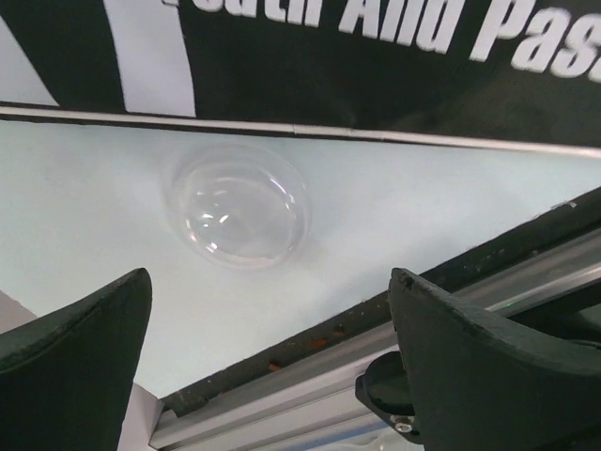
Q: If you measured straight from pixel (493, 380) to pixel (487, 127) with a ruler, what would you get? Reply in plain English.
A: That's roughly 0.085 metres.
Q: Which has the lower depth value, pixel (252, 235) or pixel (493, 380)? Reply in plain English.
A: Pixel (493, 380) is nearer.
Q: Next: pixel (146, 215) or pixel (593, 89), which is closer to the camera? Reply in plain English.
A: Pixel (593, 89) sits closer.
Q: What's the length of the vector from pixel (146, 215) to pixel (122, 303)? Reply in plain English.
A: Just about 0.092 metres.
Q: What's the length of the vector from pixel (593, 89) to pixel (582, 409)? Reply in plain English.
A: Somewhere around 0.099 metres.
